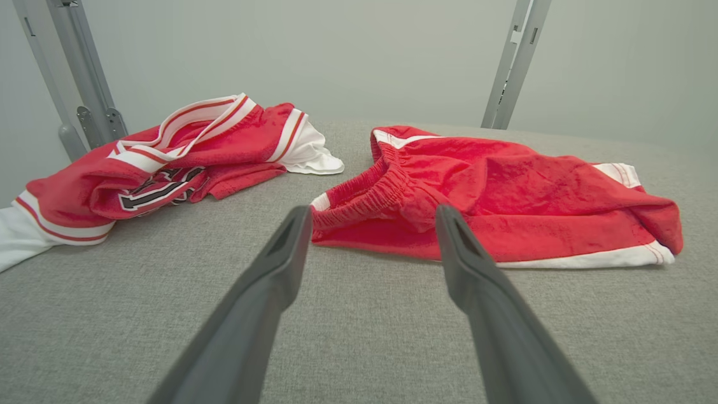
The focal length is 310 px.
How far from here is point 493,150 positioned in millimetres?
312

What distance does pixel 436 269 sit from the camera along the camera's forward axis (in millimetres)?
239

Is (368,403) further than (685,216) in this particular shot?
No

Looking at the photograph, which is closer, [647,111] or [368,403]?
[368,403]

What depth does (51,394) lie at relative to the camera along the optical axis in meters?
0.163

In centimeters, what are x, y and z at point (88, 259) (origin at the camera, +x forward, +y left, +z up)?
(23.2, 20.4, -4.3)

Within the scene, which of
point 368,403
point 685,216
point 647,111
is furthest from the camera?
point 647,111

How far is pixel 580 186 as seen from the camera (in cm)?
25.8

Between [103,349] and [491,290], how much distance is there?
0.733 ft

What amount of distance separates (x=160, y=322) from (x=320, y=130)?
0.305 meters

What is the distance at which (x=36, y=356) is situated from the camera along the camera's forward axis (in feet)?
0.577

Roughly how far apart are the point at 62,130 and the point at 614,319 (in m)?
0.965

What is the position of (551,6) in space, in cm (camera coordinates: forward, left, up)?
(67.2, -43.2, 44.1)

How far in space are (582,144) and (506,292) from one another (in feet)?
1.707

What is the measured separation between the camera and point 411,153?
1.019 ft

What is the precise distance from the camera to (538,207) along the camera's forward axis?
260 mm

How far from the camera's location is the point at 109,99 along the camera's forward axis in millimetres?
777

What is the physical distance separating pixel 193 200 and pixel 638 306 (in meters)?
0.372

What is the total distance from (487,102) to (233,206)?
73.0cm

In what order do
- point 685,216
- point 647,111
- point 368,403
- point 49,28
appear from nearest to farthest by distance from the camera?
1. point 368,403
2. point 685,216
3. point 49,28
4. point 647,111

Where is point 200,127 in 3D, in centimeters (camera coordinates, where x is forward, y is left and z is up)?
(33.8, 17.2, 8.1)

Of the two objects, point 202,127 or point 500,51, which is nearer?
point 202,127

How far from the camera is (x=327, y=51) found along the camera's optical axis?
28.46 inches
